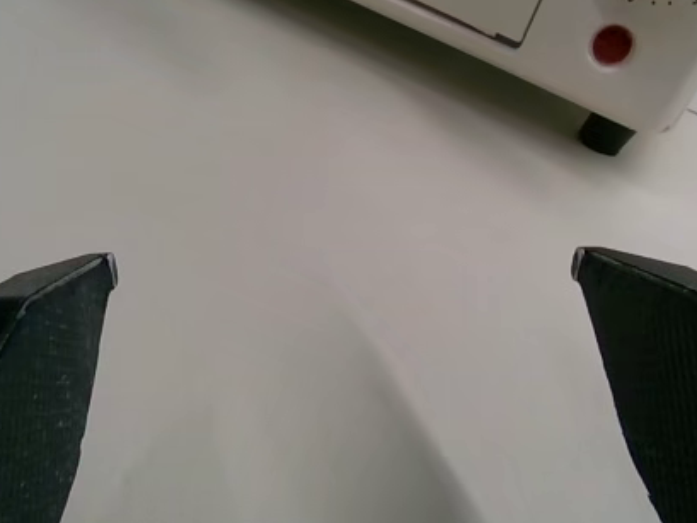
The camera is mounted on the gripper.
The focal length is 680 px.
* **camera-to-pixel (x=58, y=280) distance:** 0.082 meters.
* **depth margin pixel (x=638, y=239) over pixel (x=242, y=467):** 0.097 meters.
* **dist pixel (x=641, y=435) to pixel (x=689, y=518):** 0.012 meters.
* **pixel (x=689, y=518) vs pixel (x=566, y=145) nearer camera:** Pixel (x=689, y=518).
* **pixel (x=491, y=397) depth:** 0.149 meters.
* **pixel (x=641, y=435) z-depth:** 0.086 meters.
